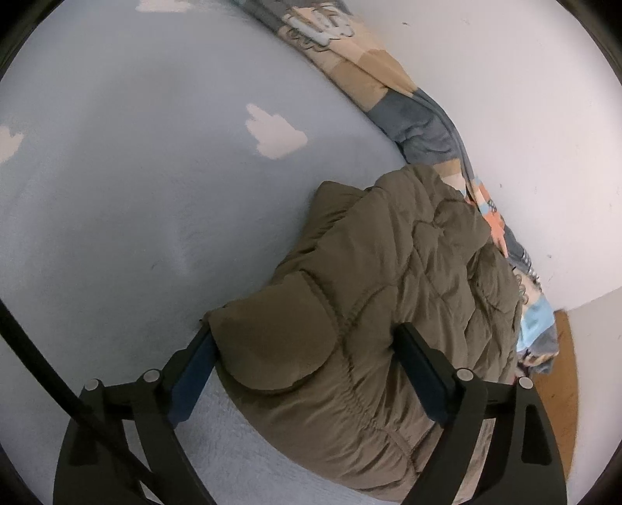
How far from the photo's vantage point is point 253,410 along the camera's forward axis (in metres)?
0.081

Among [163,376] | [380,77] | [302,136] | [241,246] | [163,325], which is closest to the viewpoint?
[163,376]

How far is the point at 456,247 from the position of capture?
208mm

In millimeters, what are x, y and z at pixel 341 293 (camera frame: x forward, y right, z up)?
(97, 13, -13)

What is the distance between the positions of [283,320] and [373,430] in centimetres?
6.7

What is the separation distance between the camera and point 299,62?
0.333 meters

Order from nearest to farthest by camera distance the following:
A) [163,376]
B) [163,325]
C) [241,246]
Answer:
[163,376]
[163,325]
[241,246]

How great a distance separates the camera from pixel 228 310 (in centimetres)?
8.5

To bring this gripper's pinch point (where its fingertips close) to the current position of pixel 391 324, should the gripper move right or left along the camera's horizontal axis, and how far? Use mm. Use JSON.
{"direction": "right", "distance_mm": 38}

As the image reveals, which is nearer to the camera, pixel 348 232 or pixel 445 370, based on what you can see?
pixel 445 370

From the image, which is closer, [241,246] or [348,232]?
[348,232]

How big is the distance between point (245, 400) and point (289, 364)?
29mm

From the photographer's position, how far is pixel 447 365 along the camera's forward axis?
0.071m

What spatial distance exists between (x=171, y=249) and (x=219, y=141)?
0.104m

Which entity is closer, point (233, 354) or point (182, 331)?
point (233, 354)

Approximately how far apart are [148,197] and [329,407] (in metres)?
0.154

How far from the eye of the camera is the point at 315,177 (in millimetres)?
238

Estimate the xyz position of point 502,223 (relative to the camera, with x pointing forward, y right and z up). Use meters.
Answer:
(0.537, 0.581, 0.111)

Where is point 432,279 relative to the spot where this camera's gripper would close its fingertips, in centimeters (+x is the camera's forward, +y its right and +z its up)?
(1.3, 8.2, 2.2)

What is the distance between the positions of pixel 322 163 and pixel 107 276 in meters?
0.236

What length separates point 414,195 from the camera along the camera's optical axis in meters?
0.188

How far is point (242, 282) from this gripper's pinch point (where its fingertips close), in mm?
52

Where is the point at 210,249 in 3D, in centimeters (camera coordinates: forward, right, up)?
(14.4, -6.3, 0.7)

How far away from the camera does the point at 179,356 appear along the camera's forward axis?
74mm

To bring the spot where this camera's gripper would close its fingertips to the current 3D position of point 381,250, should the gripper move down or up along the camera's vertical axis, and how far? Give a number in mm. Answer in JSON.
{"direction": "up", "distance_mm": 40}

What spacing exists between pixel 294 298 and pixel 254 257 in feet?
0.277

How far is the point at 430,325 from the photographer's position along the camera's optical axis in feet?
0.394
